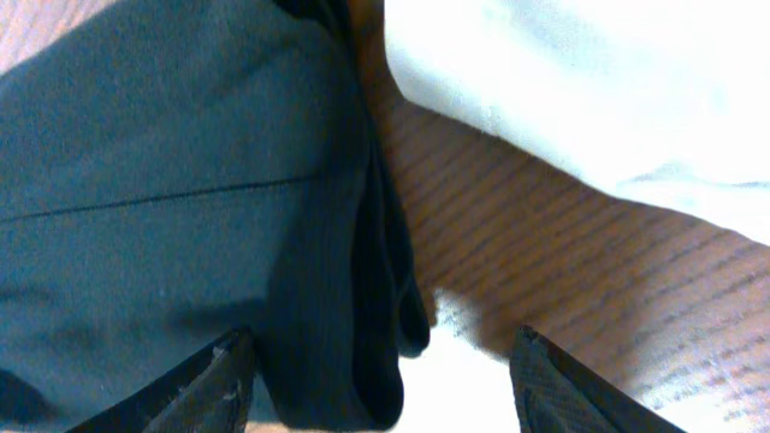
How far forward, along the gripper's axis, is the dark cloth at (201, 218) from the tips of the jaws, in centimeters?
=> 4.0 centimeters
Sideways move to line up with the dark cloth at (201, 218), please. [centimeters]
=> left 5.7 centimeters
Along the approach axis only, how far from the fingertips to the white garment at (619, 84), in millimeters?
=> 6 millimeters
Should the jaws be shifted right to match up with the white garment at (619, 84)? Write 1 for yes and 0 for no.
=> 1
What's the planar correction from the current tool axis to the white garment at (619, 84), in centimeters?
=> right 4.5 centimeters, up 6.3 centimeters
